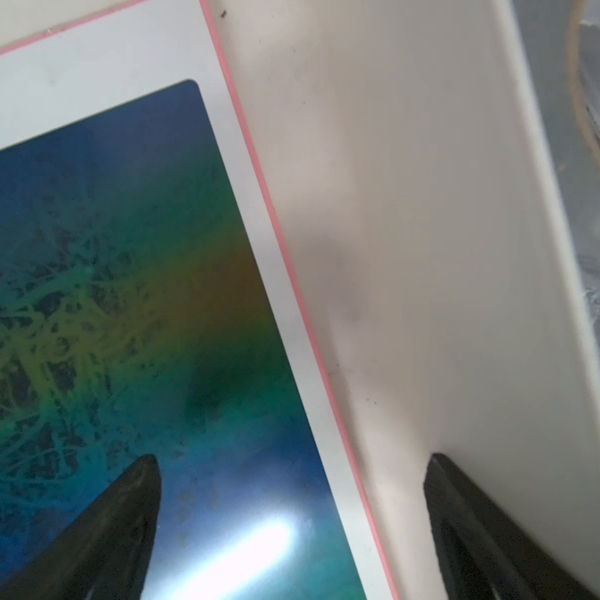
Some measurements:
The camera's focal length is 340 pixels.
**If the robot turns its camera a little to the right, does the tablet seen at (63, 317) move toward the middle of the view?**
no

**Fill the blank with right or left so the sentence is incorrect for the camera view: 'The gripper is not to the ___ of the tablet seen at (63, 317).'**
right

